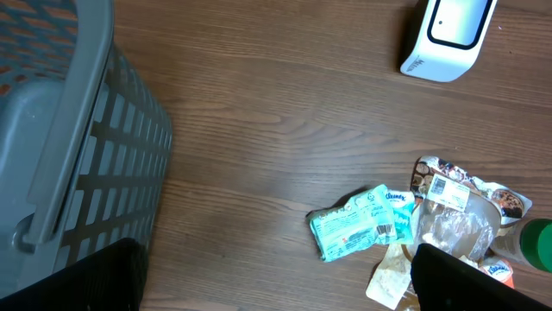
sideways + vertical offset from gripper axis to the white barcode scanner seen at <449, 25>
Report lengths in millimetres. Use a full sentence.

To line the gripper up with the white barcode scanner seen at <449, 25> in its own frame, it should move 235 millimetres right and 66 millimetres up.

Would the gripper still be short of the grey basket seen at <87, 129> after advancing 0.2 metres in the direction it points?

no

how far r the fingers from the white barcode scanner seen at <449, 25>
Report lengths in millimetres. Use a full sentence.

The white barcode scanner seen at <449, 25> lies roughly 425 millimetres from the fingertips.

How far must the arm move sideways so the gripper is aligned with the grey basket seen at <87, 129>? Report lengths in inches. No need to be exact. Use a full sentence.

Laterally, the grey basket seen at <87, 129> lies away from the gripper tips by 4 inches left.

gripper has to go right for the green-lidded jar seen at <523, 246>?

yes

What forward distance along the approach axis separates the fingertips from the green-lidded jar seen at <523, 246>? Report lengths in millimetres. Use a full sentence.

Projected onto the approach axis, the distance from the fingertips to the green-lidded jar seen at <523, 246> comes to 198 millimetres.

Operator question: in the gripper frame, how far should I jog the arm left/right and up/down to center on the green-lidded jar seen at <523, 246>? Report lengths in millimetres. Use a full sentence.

The alignment correction needed for the green-lidded jar seen at <523, 246> in the gripper's frame is 316 millimetres right and 187 millimetres down.

